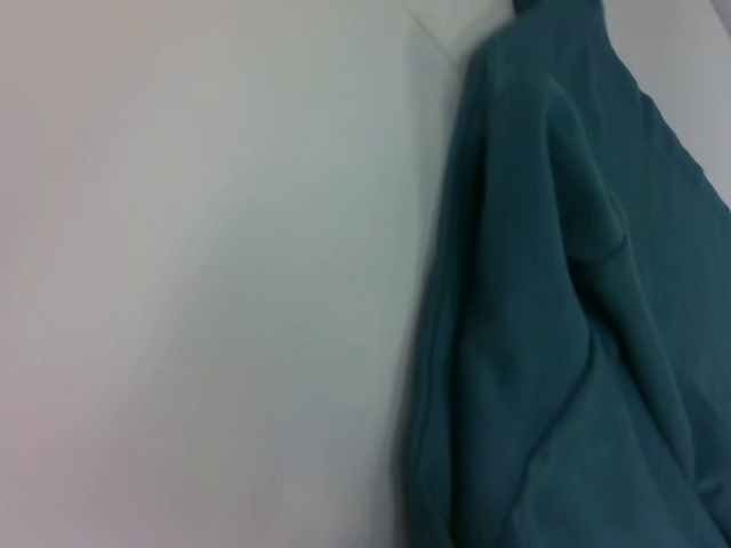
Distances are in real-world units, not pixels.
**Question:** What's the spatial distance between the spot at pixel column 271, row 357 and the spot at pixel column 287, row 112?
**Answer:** The distance separating the spot at pixel column 271, row 357 and the spot at pixel column 287, row 112 is roughly 0.081 m.

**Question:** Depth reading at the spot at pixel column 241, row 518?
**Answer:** The range from the camera to the spot at pixel column 241, row 518 is 0.162 m.

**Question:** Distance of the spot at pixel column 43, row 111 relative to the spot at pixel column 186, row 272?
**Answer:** The straight-line distance between the spot at pixel column 186, row 272 and the spot at pixel column 43, row 111 is 0.048 m.

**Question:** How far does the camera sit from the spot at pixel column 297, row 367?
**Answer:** From the look of it, the spot at pixel column 297, row 367 is 0.189 m from the camera.

